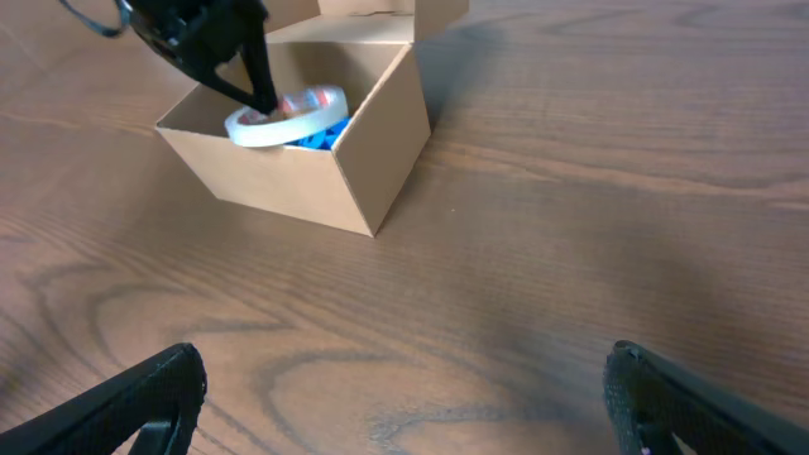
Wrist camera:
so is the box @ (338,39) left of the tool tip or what yes
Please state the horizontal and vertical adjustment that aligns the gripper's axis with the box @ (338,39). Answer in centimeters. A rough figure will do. left: 6 centimeters; up: 7 centimeters
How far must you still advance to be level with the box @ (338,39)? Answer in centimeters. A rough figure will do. 34 centimeters
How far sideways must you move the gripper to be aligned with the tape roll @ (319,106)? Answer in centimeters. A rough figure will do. left: 6 centimeters
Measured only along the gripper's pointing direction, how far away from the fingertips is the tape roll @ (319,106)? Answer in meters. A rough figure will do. 0.25 meters
